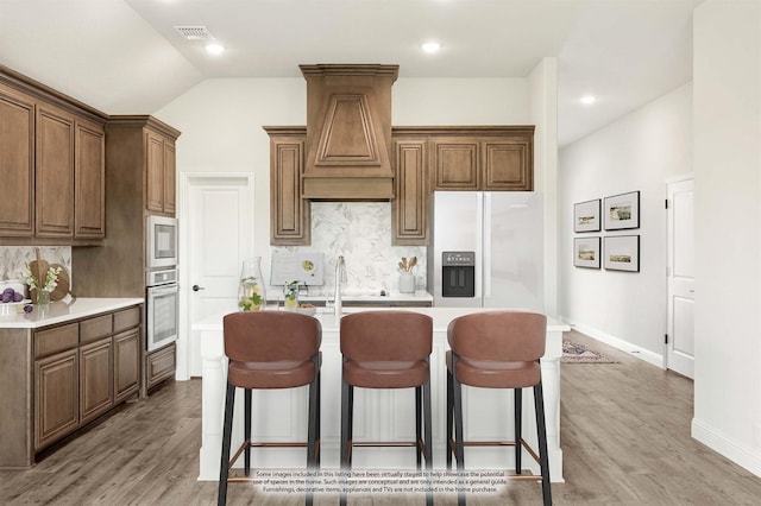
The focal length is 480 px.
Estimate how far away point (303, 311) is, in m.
2.748
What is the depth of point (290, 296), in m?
2.783
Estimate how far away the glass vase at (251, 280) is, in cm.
264.2
